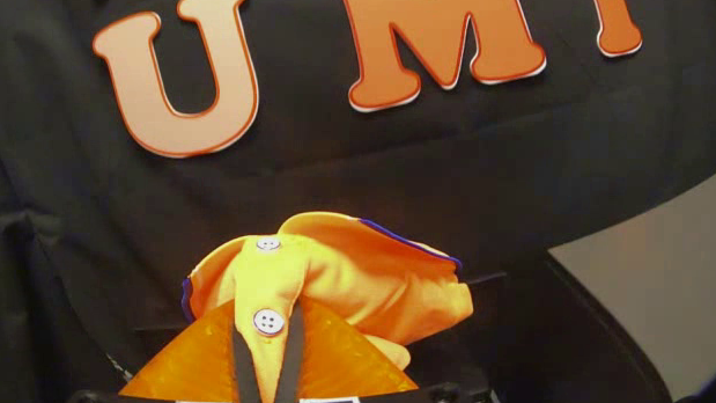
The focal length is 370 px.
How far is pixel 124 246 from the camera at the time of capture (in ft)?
2.372

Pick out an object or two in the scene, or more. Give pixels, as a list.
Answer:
- yellow-orange garment (344, 281)
- pale panel (686, 270)

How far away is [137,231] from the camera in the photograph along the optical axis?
0.710 meters

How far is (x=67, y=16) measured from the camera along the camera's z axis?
1.762ft

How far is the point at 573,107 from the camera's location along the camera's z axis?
2.187 ft

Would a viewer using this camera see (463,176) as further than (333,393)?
Yes

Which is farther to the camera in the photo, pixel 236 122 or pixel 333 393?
pixel 236 122

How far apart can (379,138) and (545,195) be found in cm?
38.5

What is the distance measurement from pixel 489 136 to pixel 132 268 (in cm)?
82.5

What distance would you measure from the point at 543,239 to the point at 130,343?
0.985 m

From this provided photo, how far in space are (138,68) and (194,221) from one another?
37.6 cm

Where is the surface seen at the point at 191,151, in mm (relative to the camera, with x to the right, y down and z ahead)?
(-314, -104, 651)

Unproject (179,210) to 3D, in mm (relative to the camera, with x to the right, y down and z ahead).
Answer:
(-356, 30, 698)

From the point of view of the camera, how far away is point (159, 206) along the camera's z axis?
695mm

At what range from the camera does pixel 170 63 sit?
0.592 m

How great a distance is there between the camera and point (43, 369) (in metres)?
0.549

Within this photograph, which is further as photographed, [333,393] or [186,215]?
[186,215]

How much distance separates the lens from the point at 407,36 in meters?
0.598
